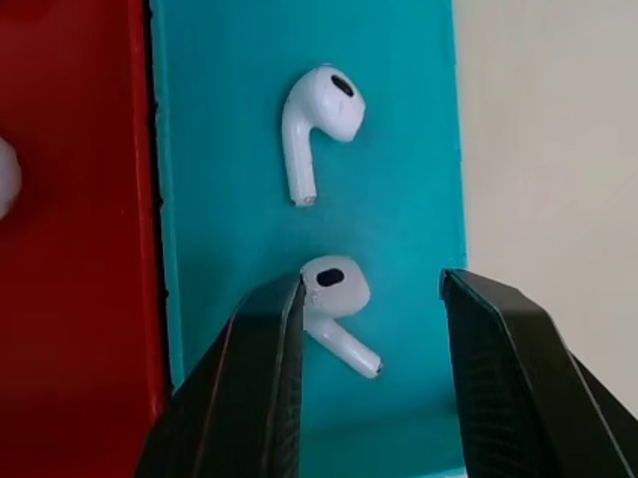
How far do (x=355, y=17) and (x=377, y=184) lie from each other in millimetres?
45

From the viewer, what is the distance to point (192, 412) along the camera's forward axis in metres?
0.065

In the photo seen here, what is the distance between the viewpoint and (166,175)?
4.85 inches

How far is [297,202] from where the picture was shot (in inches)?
5.84

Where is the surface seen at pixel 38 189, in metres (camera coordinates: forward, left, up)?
(0.134, 0.062, 0.011)

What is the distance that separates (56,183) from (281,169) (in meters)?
0.052

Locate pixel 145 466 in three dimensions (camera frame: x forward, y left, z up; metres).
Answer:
(0.061, 0.017, -0.023)

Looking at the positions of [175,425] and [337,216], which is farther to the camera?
[337,216]

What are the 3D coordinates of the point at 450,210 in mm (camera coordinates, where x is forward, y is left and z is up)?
(163, -36, 8)

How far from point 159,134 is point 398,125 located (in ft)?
0.214

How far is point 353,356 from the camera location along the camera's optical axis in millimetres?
147

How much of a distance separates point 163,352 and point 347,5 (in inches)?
3.89

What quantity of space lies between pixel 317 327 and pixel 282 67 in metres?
0.066

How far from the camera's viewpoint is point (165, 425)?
6.3 cm

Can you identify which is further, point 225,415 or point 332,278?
point 332,278

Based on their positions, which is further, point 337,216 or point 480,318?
point 337,216

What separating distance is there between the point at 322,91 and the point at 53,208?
67 mm

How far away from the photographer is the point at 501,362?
71mm

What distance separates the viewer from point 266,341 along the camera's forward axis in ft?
0.244

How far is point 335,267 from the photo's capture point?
0.147 metres

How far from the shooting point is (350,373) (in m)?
0.153
